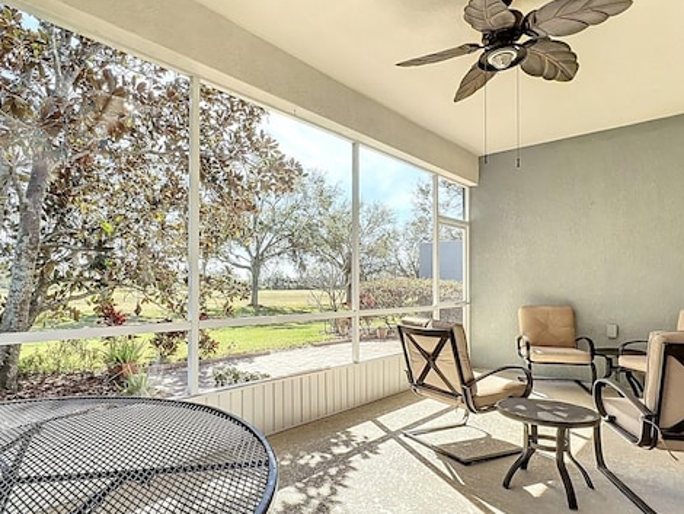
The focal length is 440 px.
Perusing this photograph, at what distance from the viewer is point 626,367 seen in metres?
4.53

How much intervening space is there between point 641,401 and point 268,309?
246 centimetres

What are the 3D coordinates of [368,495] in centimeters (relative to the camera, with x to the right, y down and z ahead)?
(15, 135, 238)

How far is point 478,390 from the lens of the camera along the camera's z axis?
3.10 meters

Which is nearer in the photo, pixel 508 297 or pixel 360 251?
pixel 360 251

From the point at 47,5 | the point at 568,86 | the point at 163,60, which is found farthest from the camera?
the point at 568,86

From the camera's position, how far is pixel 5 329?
2.05m

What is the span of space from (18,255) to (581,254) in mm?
5756

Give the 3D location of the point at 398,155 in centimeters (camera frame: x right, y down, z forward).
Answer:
(59, -109, 498)

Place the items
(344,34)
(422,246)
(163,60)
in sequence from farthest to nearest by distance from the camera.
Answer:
(422,246) → (344,34) → (163,60)

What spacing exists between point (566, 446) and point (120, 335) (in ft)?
9.07

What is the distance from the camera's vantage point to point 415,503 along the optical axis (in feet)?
7.63

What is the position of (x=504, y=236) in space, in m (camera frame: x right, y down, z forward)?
(2.16, -0.25, 6.17)

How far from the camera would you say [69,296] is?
7.56ft

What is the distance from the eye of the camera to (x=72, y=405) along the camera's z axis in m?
1.25

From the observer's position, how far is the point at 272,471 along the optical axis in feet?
2.74

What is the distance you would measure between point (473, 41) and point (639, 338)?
3884 millimetres

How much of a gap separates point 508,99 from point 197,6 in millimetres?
3024

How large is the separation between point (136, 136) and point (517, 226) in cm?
496

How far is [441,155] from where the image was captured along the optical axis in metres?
5.57

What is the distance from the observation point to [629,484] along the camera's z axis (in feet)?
8.79

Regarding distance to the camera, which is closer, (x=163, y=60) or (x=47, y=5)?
(x=47, y=5)

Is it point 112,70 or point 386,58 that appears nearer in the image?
point 112,70
